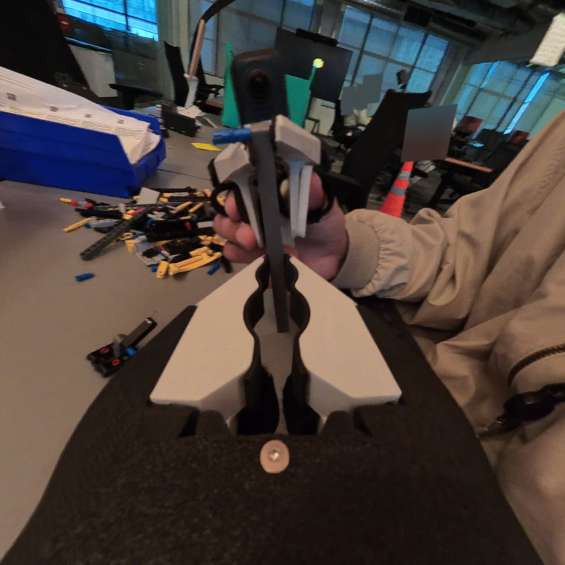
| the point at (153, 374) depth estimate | 7.0 cm |
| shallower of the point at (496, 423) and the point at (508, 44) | The point at (496, 423) |
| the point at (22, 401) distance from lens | 17.5 cm |
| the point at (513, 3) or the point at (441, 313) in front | The point at (441, 313) |
